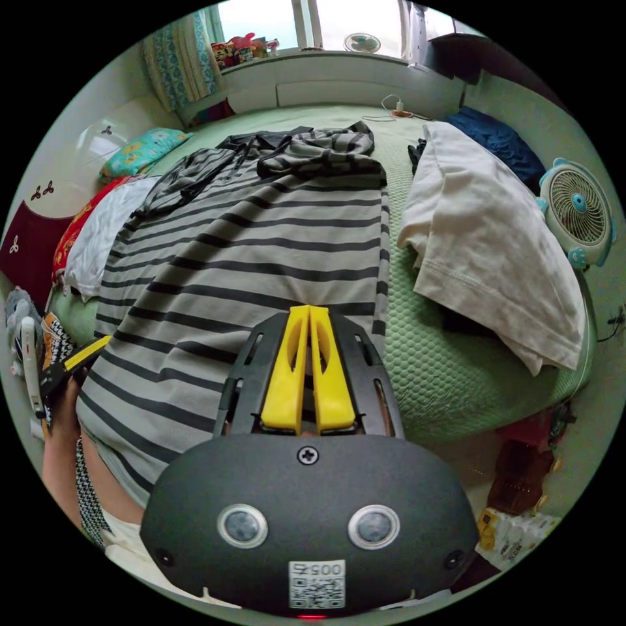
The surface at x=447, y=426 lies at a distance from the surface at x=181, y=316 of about 0.34 m.
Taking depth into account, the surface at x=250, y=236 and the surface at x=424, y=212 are 0.21 m apart.
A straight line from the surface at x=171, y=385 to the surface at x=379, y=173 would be 0.38 m long.
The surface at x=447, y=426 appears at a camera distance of 0.15 m.
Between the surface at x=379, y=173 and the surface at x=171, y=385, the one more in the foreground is the surface at x=171, y=385.
